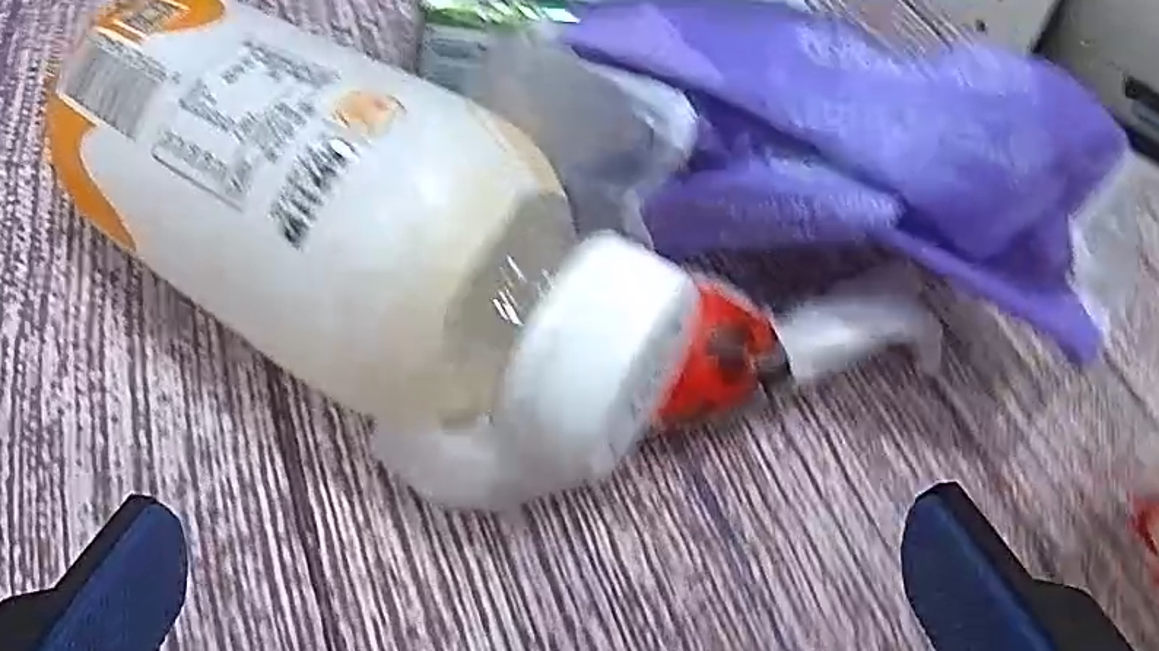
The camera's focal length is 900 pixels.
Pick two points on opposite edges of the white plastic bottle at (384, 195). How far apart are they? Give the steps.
Actual size ≈ 5.7 cm
Edge pixels: (282, 367), (446, 93)
Apparent size = √((446 − 282)² + (367 − 93)²) = 319 px
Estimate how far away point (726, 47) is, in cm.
16.0
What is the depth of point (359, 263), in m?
0.14
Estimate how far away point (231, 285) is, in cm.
15.1
